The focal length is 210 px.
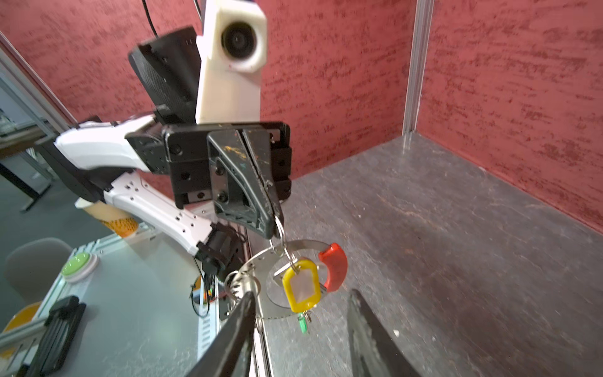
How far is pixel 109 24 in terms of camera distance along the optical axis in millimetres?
464

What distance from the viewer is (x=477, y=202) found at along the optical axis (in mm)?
550

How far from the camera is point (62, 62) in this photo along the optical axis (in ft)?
1.552

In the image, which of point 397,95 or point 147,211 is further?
point 397,95

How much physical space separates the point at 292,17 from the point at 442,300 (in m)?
0.705

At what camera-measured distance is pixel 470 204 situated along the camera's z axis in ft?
1.797

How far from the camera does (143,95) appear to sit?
54.9 centimetres

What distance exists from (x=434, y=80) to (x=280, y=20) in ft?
1.742

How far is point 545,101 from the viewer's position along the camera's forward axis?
1.517ft

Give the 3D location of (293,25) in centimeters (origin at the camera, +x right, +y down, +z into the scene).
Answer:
(-1.2, -39.8, 57.1)

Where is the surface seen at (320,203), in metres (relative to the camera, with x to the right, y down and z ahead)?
(0.071, 0.058, 0.662)

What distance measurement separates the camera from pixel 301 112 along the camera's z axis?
2.323ft

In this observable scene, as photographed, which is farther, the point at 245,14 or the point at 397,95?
the point at 397,95

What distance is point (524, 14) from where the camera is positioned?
44.8 centimetres

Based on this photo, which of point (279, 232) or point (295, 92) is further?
point (295, 92)

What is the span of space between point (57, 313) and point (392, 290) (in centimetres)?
79.3

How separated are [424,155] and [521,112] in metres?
0.249
